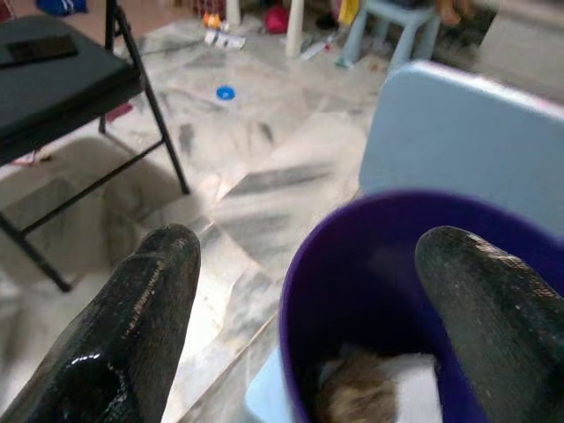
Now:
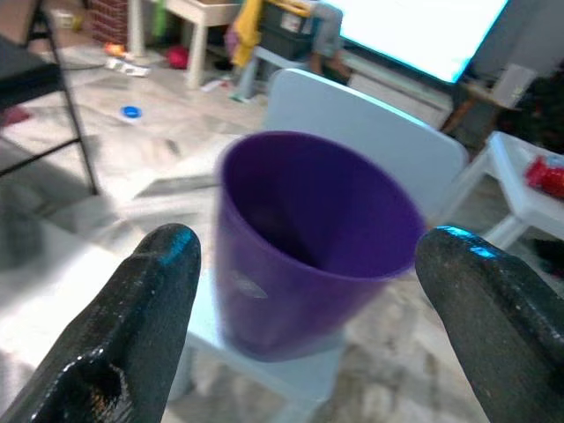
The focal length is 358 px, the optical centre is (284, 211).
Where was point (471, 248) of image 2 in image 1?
on the gripper
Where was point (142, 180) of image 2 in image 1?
[233, 175]
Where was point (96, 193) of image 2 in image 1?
[187, 193]
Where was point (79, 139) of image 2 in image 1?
[164, 140]
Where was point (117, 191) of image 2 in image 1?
[208, 190]
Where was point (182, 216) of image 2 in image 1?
[276, 219]
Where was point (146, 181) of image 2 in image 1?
[237, 176]
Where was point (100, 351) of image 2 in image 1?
on the gripper
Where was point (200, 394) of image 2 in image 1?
out of view
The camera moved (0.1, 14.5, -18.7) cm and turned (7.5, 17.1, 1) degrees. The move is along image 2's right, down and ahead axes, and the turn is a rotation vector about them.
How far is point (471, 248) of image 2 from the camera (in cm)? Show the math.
Same point in image 1: it moves with the camera, so can't triangulate
Estimated depth ~ 8.2 cm
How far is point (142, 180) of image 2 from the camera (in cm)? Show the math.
Same point in image 1: (233, 175)
Lens distortion: small
With the camera's turn undone = (233, 175) rotated by (-7.5, -17.1, -1) degrees = (116, 223)
Parallax in y = 223 - 180 = 43 px
Pixels from centre = 223 - 211 = 12 px
Depth = (focal length * move down - pixels from centre * move ahead) / parallax = (358 * 14.5 - 12 * (-18.7)) / 43 = (5191 - (-224.4)) / 43 = 5415.4 / 43 = 125.9 cm
